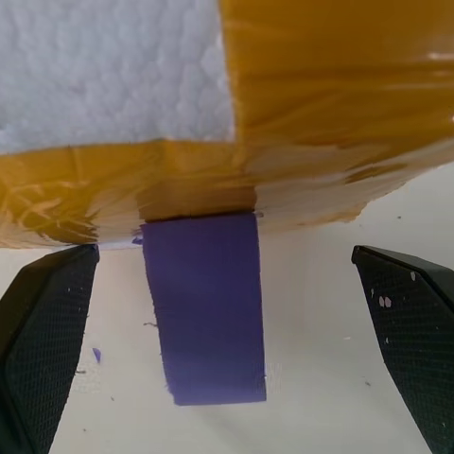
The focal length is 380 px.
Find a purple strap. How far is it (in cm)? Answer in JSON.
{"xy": [202, 264], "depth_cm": 8.3}
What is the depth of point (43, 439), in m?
0.068
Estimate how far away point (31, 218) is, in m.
0.069
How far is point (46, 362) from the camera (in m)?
0.071
